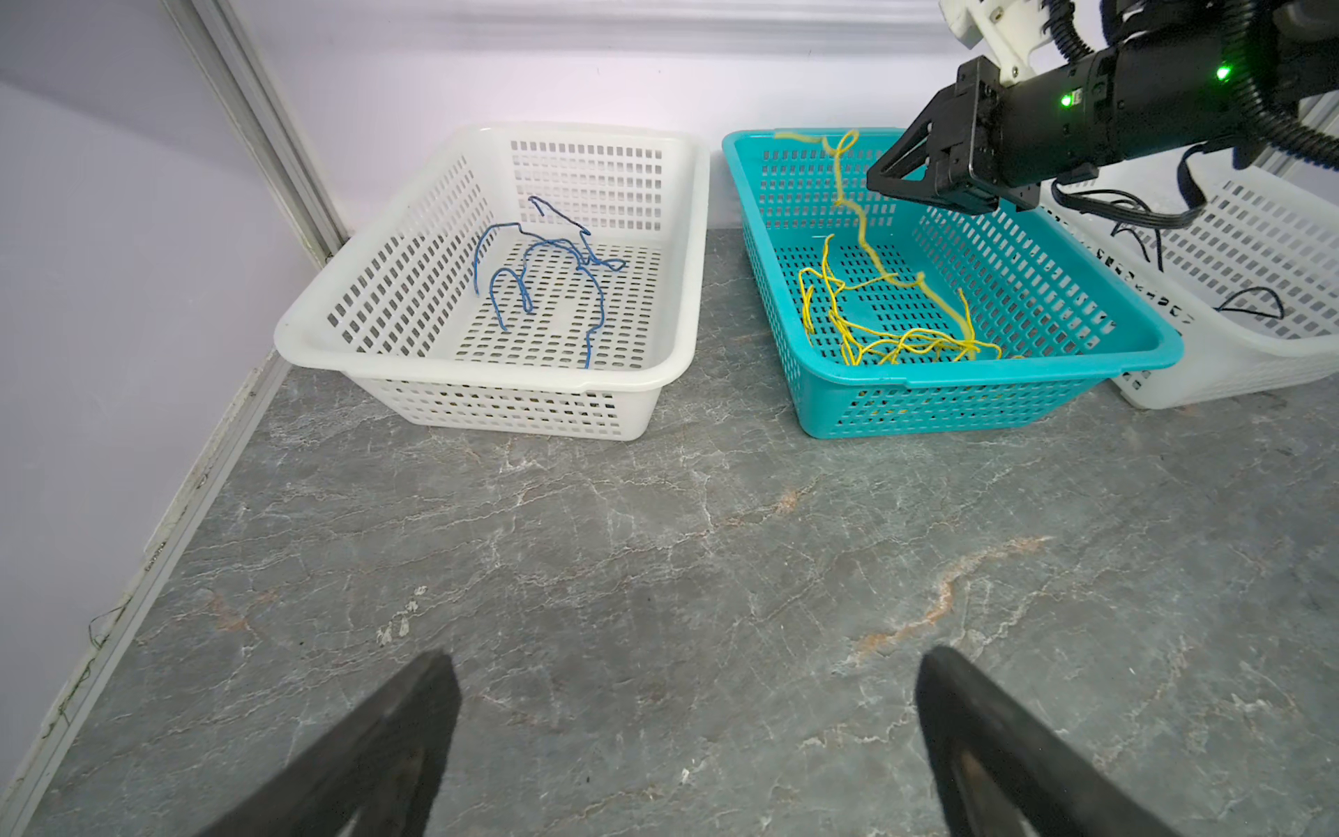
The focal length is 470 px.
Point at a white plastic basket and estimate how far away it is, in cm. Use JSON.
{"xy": [392, 321], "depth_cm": 37.5}
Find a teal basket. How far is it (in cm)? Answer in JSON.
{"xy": [1053, 306], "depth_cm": 38.5}
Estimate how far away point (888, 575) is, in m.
0.32
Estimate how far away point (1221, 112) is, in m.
0.22
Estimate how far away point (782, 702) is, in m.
0.27
